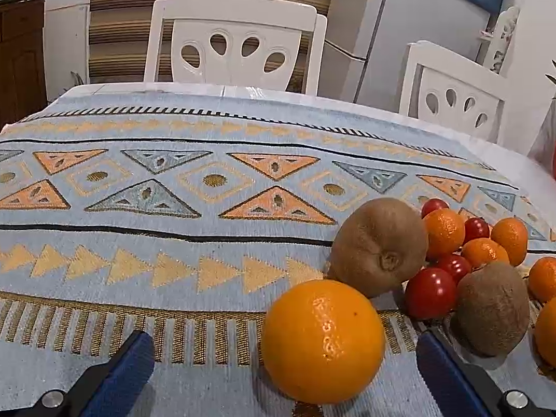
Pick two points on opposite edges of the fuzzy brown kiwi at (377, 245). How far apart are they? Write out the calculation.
True size ≈ 5.3 cm
Opposite edges: (340, 226), (420, 268)
Size in pixels = √((420 − 340)² + (268 − 226)²) = 90 px
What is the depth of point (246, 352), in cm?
15.1
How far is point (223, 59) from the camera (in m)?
0.57
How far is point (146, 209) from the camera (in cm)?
21.0
